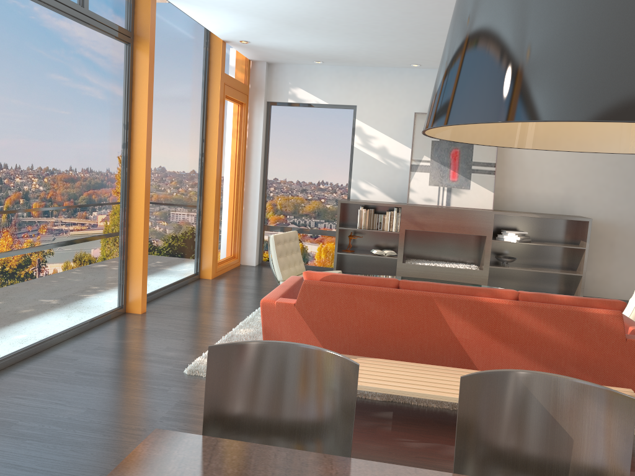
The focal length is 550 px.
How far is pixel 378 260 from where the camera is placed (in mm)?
8314

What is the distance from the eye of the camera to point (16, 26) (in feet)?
12.4

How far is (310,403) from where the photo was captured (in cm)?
176

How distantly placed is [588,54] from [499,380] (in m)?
1.24

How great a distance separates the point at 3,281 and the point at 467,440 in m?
3.49

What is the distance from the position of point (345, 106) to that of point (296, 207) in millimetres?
1727

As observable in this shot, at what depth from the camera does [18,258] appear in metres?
3.99

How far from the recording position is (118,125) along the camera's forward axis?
5.18 metres

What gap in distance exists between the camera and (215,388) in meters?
1.73

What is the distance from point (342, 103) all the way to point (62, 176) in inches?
191

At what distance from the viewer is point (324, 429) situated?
1726 mm

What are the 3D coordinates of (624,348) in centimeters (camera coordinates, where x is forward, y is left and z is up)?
(341, -191, -72)

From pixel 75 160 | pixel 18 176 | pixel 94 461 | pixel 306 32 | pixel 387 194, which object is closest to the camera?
pixel 94 461

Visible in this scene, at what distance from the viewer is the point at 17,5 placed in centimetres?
378

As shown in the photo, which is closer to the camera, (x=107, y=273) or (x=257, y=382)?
(x=257, y=382)

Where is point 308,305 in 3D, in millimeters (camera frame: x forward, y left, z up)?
(3724, 61, -488)

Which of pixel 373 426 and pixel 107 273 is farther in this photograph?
pixel 107 273

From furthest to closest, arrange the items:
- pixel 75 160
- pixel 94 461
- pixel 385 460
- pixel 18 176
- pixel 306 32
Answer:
pixel 306 32, pixel 75 160, pixel 18 176, pixel 385 460, pixel 94 461

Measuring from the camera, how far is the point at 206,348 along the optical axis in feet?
15.1

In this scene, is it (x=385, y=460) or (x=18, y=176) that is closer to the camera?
(x=385, y=460)

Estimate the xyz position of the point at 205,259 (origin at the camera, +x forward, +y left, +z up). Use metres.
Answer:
(7.42, 1.51, -0.35)

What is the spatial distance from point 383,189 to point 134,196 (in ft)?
13.4

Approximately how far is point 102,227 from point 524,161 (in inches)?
230
